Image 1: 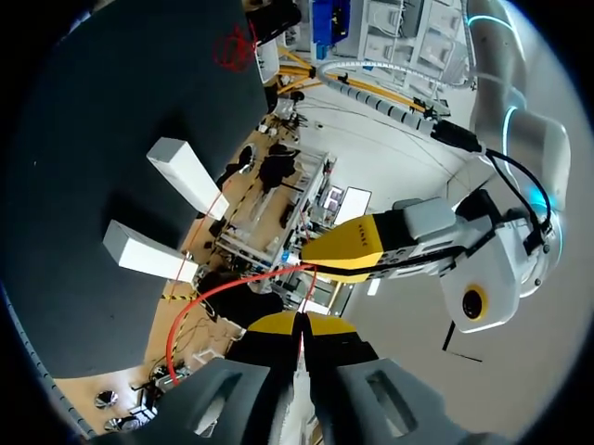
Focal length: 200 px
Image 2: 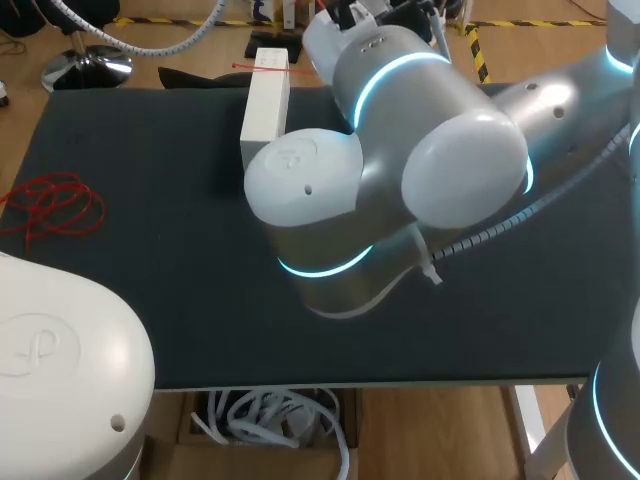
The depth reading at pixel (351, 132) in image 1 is 259 cm.
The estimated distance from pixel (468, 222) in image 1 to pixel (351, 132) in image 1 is 292 cm.
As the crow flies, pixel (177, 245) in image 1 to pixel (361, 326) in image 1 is 444 cm.
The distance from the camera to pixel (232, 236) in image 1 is 221 cm.
